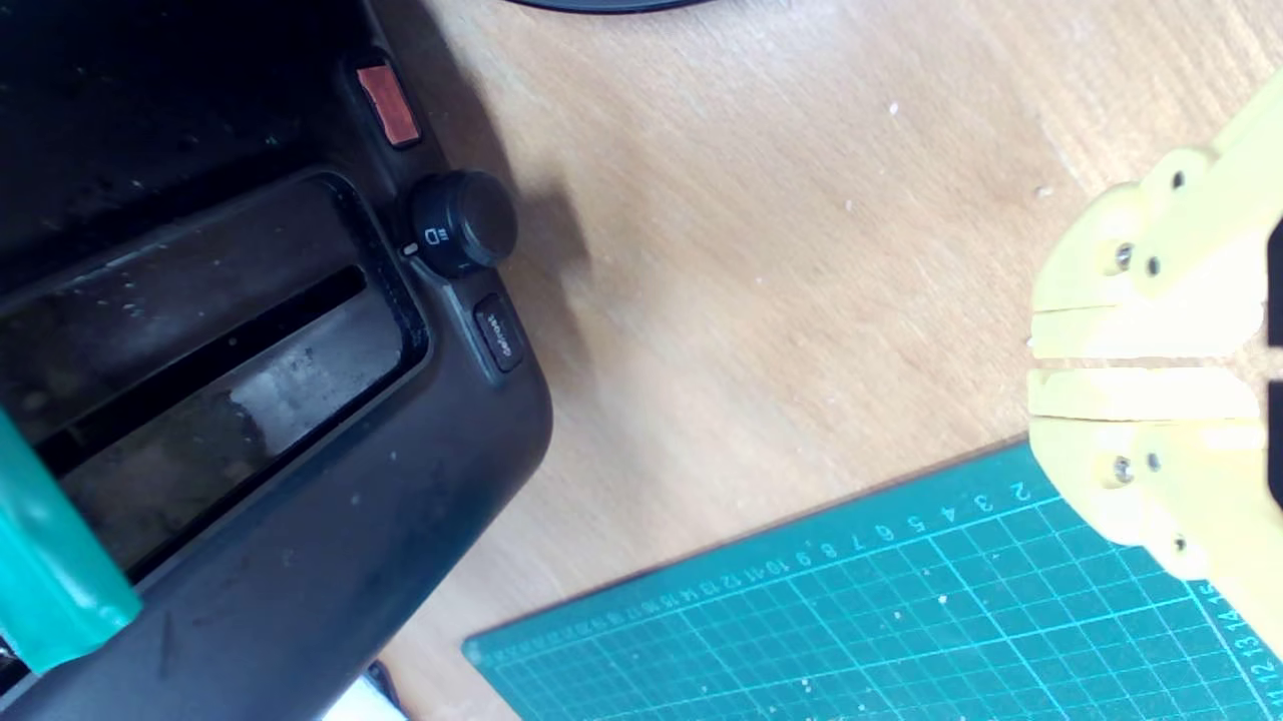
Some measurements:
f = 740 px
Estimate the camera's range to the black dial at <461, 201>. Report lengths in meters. 0.296 meters
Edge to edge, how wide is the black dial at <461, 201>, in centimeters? 4.3 centimeters
